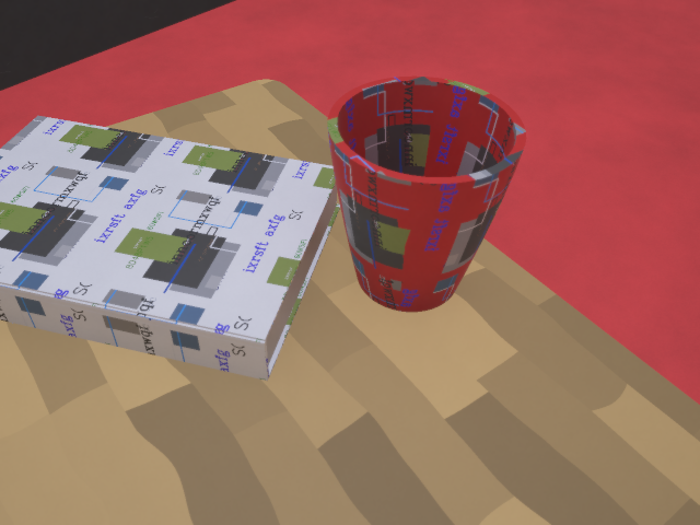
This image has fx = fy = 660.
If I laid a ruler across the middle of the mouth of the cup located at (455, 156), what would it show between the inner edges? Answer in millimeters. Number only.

70

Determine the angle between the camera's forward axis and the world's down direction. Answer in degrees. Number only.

46

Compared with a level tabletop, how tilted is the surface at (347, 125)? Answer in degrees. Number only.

83

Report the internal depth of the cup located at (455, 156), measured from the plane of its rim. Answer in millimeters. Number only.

77

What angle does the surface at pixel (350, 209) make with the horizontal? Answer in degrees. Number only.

80

